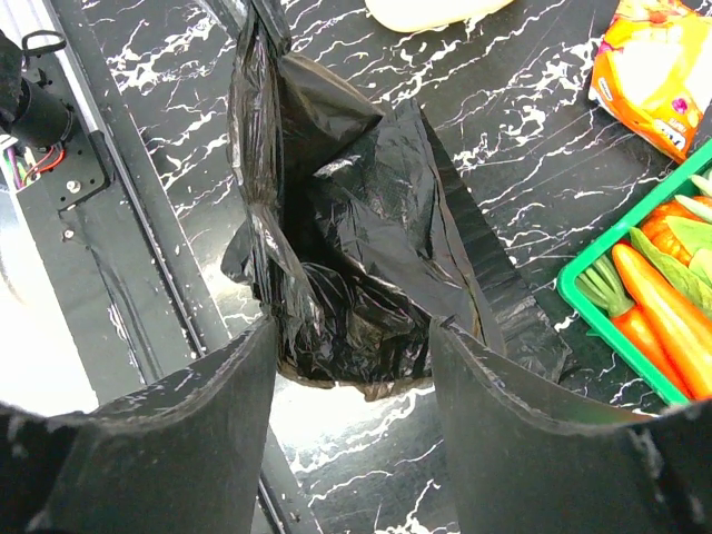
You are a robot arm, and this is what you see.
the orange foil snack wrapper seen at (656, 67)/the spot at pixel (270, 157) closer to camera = spot at pixel (270, 157)
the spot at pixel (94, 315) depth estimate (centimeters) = 47.5
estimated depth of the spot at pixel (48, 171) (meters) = 0.498
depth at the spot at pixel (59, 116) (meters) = 0.480
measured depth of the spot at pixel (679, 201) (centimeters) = 34.6
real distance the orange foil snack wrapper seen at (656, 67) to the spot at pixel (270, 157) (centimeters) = 42.4
